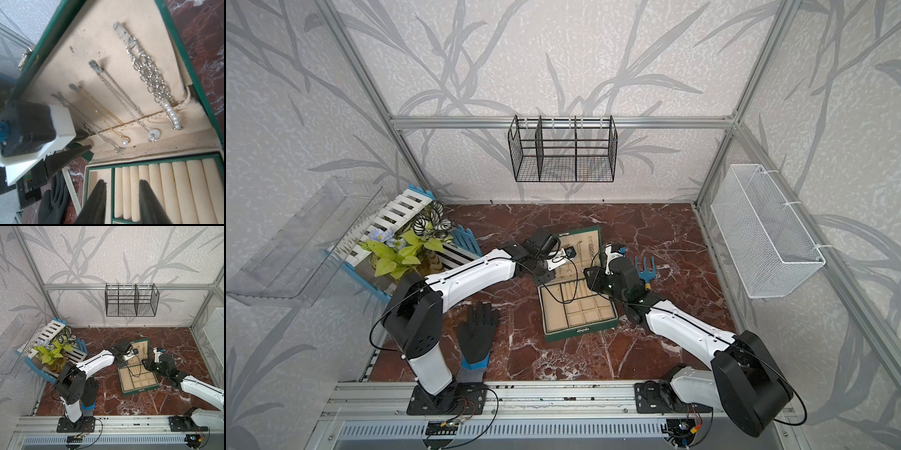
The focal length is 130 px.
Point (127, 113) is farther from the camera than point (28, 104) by 0.050 m.
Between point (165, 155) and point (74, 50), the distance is 0.150 m.
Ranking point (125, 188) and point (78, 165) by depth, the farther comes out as point (78, 165).
